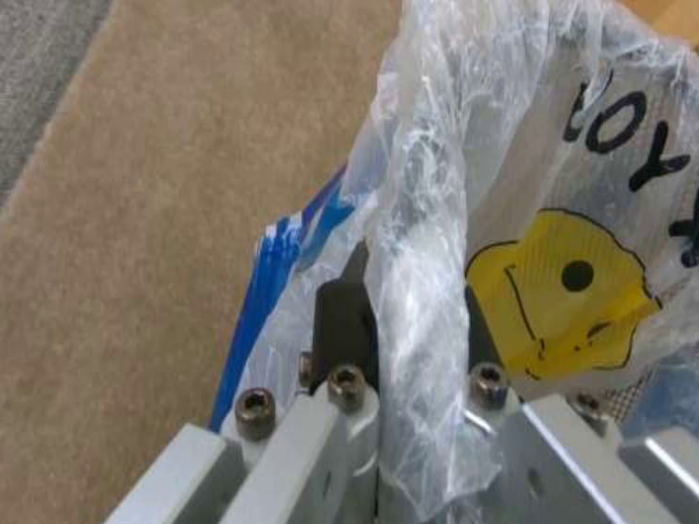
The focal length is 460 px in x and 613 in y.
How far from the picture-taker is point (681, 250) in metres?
0.194

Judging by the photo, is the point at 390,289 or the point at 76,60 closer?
the point at 390,289

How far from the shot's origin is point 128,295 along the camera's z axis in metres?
0.430

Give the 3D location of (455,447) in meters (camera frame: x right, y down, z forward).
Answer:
(0.022, 0.030, 0.095)

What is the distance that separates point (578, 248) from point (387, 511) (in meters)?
0.154

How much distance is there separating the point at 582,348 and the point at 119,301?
38.9 cm

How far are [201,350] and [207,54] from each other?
0.936 feet

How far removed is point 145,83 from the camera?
0.512 metres

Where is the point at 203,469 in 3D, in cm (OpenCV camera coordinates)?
(-2.5, 2.7, 7.6)

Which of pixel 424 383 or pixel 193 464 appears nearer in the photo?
pixel 193 464

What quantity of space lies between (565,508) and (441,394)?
1.17 inches

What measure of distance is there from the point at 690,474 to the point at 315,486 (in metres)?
0.063

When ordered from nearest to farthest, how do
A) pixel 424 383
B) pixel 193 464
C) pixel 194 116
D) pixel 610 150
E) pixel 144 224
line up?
pixel 193 464 < pixel 424 383 < pixel 610 150 < pixel 144 224 < pixel 194 116

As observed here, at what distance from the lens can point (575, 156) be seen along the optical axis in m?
0.182

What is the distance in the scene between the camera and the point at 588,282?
0.218 meters

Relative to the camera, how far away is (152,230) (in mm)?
460

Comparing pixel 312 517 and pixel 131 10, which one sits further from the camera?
pixel 131 10

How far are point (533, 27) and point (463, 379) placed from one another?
9.2cm

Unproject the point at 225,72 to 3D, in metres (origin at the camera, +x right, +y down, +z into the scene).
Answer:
(-0.155, -0.177, 0.564)

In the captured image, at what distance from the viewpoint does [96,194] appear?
44.8 centimetres

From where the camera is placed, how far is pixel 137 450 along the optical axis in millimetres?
390

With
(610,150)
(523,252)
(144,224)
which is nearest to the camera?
(610,150)

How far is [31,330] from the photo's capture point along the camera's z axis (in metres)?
0.386
